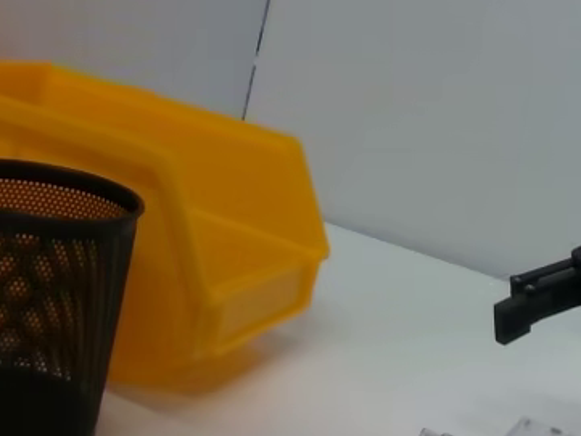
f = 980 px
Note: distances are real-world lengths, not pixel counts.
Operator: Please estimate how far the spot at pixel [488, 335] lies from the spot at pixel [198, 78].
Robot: 13.2 inches
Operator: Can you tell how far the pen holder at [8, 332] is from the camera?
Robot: 15.1 inches
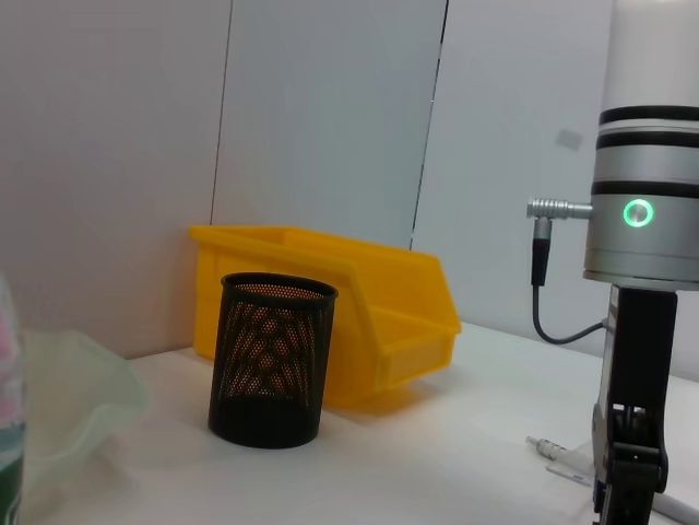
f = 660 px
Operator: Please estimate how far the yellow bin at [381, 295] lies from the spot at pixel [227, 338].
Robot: 8.7 inches
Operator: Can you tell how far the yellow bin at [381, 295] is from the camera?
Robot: 25.0 inches
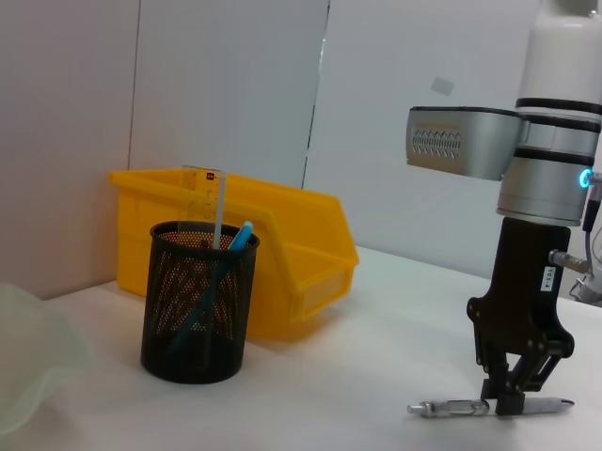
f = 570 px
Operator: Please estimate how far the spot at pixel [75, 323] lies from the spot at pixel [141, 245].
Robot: 3.8 inches
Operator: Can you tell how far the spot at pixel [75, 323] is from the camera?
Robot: 19.5 inches
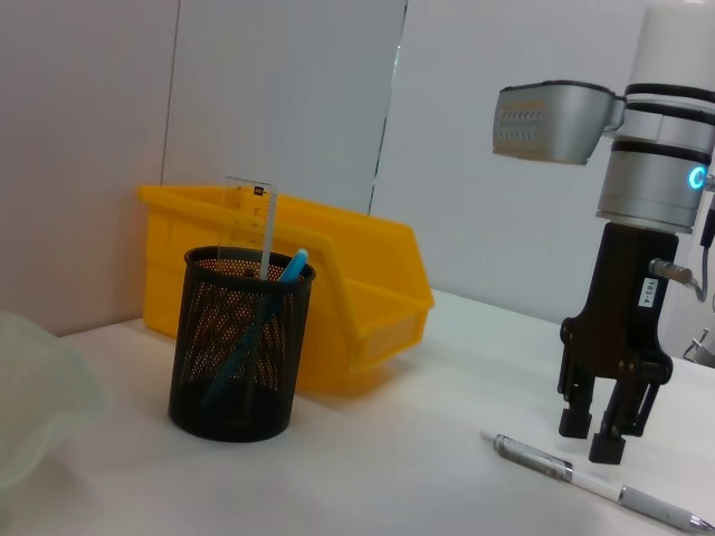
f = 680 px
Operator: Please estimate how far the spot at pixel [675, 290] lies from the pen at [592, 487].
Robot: 17.6 inches
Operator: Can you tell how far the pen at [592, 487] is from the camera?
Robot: 17.3 inches
